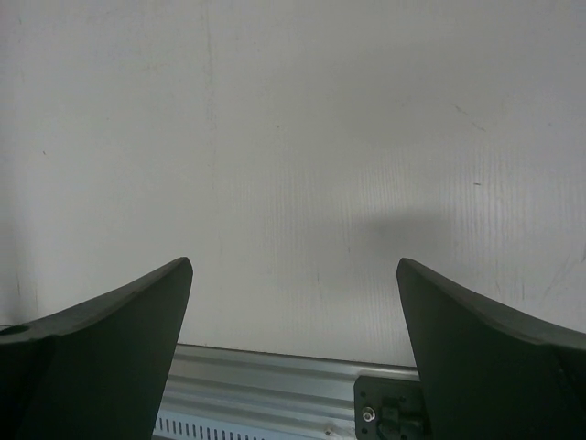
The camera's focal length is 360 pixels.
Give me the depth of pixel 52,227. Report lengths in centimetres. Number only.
54.1

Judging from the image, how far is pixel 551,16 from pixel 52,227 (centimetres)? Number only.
66.3

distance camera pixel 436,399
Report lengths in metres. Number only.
0.108

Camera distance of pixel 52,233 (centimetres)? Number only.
54.2

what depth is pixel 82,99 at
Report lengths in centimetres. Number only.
50.5

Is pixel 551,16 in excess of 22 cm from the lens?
Yep

